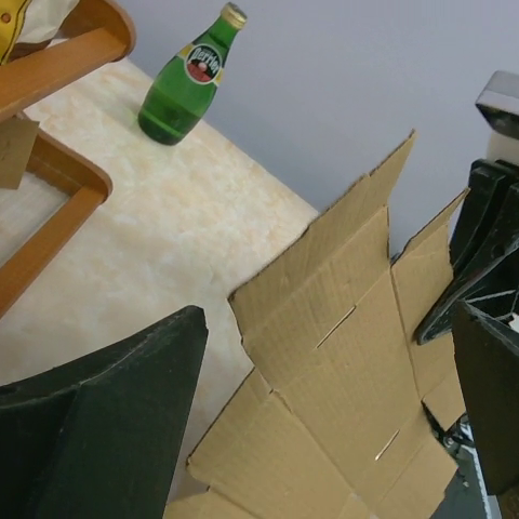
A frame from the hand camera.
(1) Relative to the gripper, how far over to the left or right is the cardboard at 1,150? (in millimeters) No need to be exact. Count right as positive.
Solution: -219
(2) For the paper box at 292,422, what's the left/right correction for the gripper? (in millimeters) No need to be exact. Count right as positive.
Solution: -16
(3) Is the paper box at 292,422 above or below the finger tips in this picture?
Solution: below
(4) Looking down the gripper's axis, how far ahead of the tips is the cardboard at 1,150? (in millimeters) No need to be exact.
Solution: 153
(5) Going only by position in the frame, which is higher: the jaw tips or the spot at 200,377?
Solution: the jaw tips
